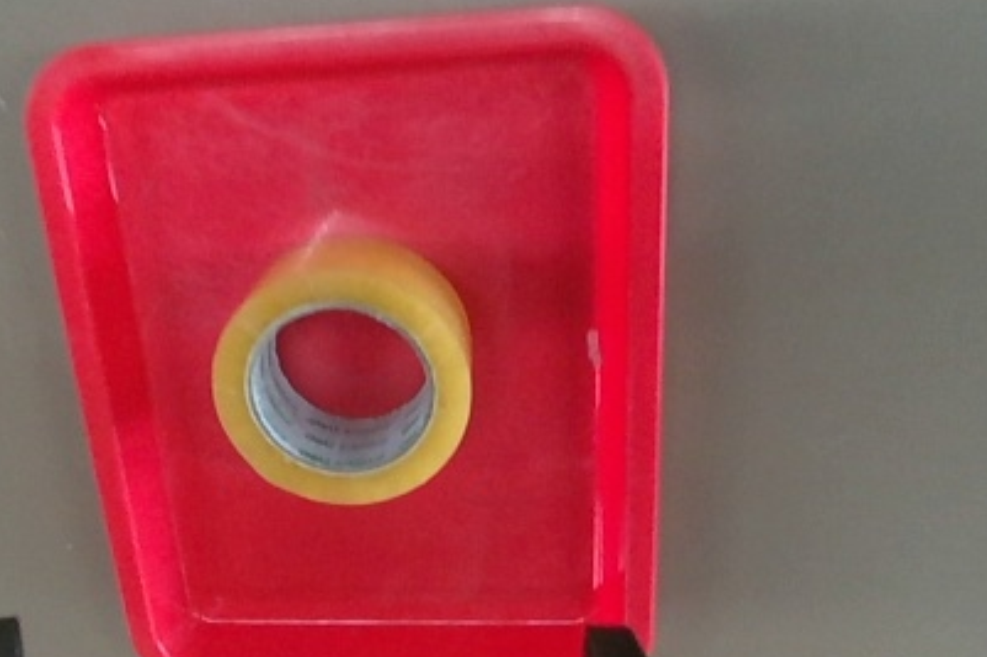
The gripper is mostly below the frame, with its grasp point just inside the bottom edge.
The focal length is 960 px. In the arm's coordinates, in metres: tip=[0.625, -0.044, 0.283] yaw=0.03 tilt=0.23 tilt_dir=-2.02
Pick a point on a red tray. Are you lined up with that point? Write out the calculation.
Red tray: at (493, 143)
Where the gripper would land: (412, 234)
Error right in the image ≈ 0.035 m
Error up in the image ≈ 0.042 m
Image right, in the arm's axes = (cos(yaw), sin(yaw)) = (cos(0.03), sin(0.03)) = (1.000, 0.030)
Image up, in the arm's axes = (-sin(yaw), cos(yaw)) = (-0.030, 1.000)
Move = error right × image right + error up × image up = 0.035 × (1.000, 0.030) + 0.042 × (-0.030, 1.000) = (0.034, 0.043) m
New position = tip + move = (0.625, -0.044) + (0.034, 0.043) = (0.659, -0.001) m
Distance to move = √(0.034² + 0.043²) = 0.055 m
Lined up (within 0.02 m)? 0.055 ≥ 0.02, so no
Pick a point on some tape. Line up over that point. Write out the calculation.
Tape: at (323, 456)
Where the gripper would land: (412, 234)
Error right in the image ≈ -0.038 m
Error up in the image ≈ -0.094 m
Image right, in the arm's axes = (cos(yaw), sin(yaw)) = (cos(0.03), sin(0.03)) = (1.000, 0.030)
Image up, in the arm's axes = (-sin(yaw), cos(yaw)) = (-0.030, 1.000)
Move = error right × image right + error up × image up = -0.038 × (1.000, 0.030) + (-0.094) × (-0.030, 1.000) = (-0.035, -0.095) m
New position = tip + move = (0.625, -0.044) + (-0.035, -0.095) = (0.590, -0.139) m
Distance to move = √((-0.035)² + (-0.095)²) = 0.101 m
Already lined up (within 0.02 m)? 0.101 ≥ 0.02, so no
